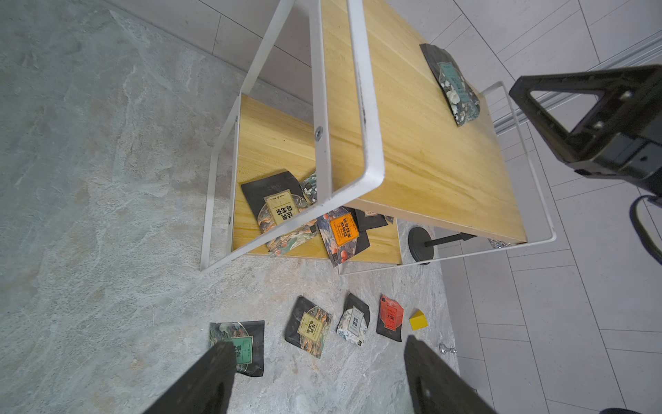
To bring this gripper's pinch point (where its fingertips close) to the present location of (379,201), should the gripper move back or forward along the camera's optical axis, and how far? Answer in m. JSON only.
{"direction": "forward", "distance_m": 0.034}

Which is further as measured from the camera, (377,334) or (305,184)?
(377,334)

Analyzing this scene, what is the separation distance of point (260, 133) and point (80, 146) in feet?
0.823

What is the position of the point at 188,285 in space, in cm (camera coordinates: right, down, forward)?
(-19.9, 9.5, 34.6)

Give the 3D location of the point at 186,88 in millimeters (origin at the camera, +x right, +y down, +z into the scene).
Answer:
(-246, -219, 420)

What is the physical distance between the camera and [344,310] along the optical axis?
19.49 inches

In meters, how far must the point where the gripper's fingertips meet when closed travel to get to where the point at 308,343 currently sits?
0.373

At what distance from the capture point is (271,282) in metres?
0.421

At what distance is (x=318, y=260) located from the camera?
1.605 feet

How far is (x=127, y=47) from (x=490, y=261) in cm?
96.8

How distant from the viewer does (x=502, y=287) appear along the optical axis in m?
0.667

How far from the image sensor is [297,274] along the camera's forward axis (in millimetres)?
454

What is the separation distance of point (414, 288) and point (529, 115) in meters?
0.511

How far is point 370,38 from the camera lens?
0.566ft

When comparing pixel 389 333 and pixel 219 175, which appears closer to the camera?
pixel 219 175

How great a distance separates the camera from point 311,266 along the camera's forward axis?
47.8 cm

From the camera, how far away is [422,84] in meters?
0.206

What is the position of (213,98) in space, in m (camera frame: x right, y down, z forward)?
(-0.209, -0.215, 0.445)

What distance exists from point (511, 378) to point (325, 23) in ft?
2.874

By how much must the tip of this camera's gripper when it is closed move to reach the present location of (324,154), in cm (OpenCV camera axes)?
(0.1, -8.0, 2.1)

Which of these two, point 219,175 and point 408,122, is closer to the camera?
point 408,122

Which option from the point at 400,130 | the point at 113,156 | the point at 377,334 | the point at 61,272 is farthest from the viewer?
the point at 377,334

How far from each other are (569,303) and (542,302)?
48mm

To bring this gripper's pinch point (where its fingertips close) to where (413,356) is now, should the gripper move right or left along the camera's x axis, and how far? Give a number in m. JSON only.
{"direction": "right", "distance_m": 0.034}

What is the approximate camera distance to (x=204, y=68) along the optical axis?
451 mm

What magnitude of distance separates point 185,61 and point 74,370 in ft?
1.535

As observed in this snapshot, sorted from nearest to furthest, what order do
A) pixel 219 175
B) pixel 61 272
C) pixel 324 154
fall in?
1. pixel 324 154
2. pixel 61 272
3. pixel 219 175
